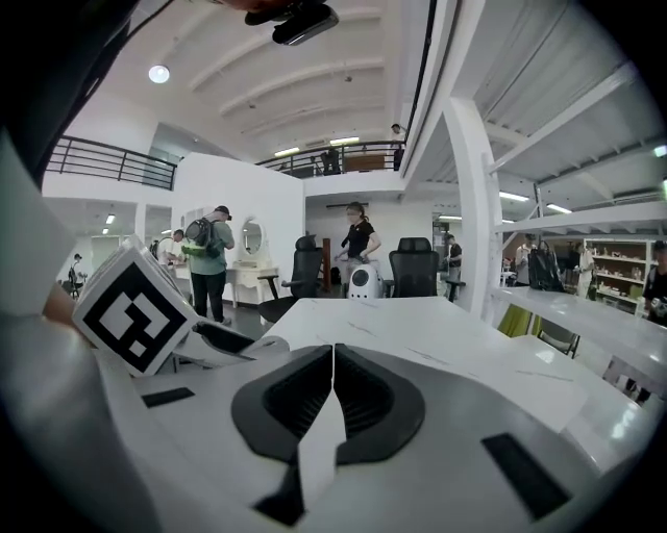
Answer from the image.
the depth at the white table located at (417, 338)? That's 36.6 centimeters.
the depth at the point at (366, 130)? That's 496.7 centimeters.
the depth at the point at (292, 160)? That's 365.7 centimeters.
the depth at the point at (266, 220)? That's 228.1 centimeters.
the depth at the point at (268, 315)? That's 128.0 centimeters.
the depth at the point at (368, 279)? That's 149.7 centimeters.
